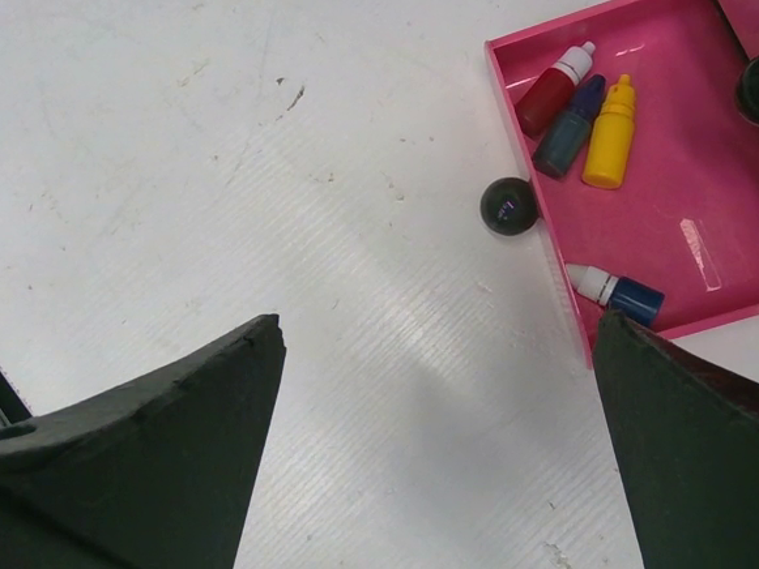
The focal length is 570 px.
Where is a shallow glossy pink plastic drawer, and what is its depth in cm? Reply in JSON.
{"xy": [724, 138], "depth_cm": 29.9}
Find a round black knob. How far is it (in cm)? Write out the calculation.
Position in the image: (508, 205)
Endpoints: (480, 206), (537, 206)
Span in the image = 537 − 480 = 57 px
Physical span ≈ 2.9 cm
Distance = focal length × physical span / span in the image = 570 × 2.9 / 57 = 29.0 cm
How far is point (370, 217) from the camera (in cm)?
32.1
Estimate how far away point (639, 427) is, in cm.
11.5
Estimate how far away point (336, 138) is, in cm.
33.2
